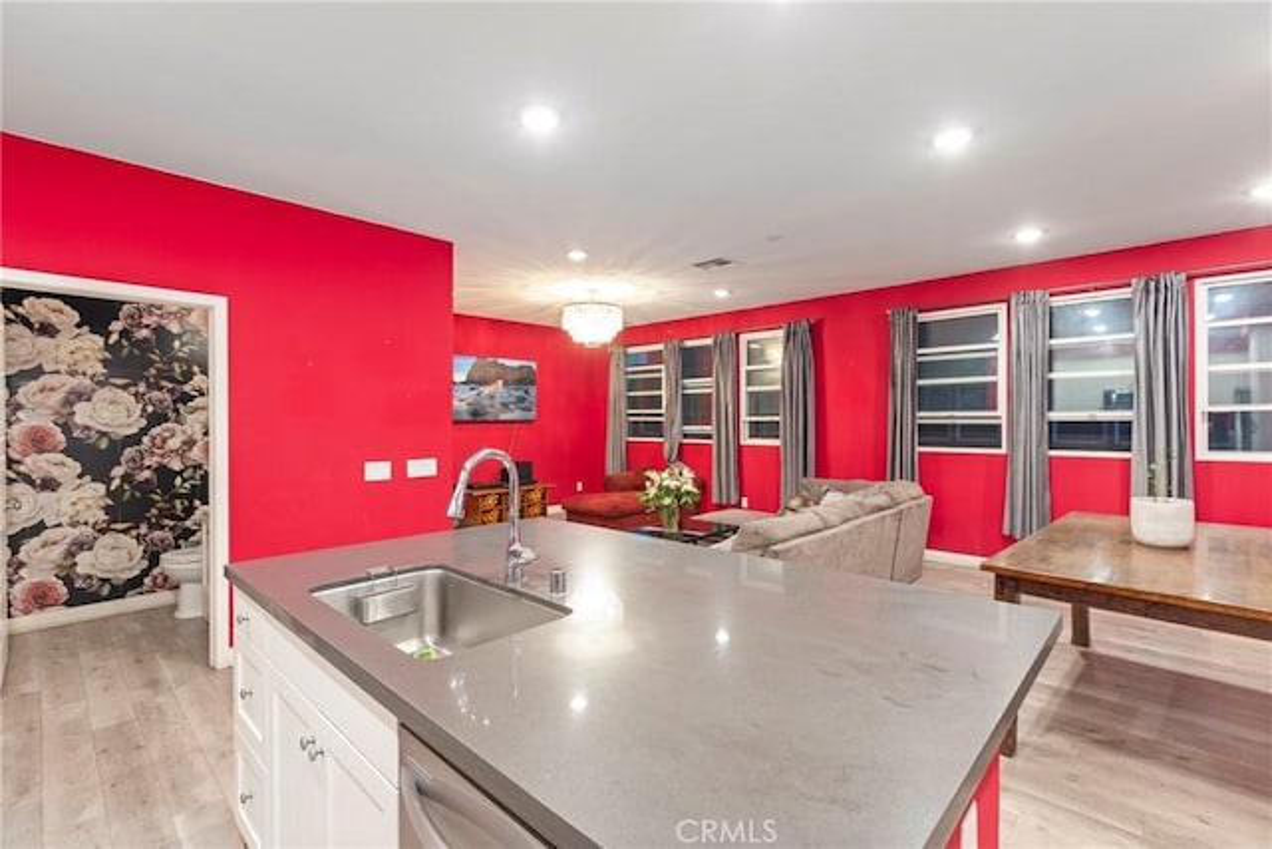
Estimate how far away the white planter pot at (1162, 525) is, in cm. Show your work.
Opposite edges: (1129, 522), (1196, 522)
True span ≈ 31.0 cm
Span in pixels = 1196 - 1129 = 67 px
Focal length ≈ 600 px
Distance from the camera = focal length · true span / span in pixels = 600 · 31.0 / 67 = 277.6 cm
